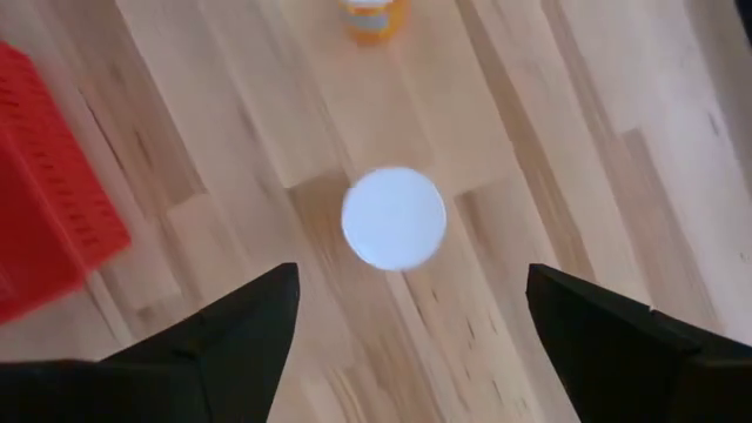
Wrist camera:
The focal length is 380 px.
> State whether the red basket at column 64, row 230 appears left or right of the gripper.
Left.
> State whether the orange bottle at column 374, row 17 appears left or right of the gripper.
Left.
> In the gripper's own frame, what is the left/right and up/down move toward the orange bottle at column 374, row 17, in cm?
1.4 centimetres to the left; 7.9 centimetres up.
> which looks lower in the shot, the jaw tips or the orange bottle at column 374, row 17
The jaw tips.
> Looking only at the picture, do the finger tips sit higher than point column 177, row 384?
Yes.
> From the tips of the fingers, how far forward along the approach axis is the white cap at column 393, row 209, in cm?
5.6 centimetres.
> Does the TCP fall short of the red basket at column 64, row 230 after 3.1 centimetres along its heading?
Yes.
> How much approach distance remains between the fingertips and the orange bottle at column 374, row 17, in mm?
104 millimetres.
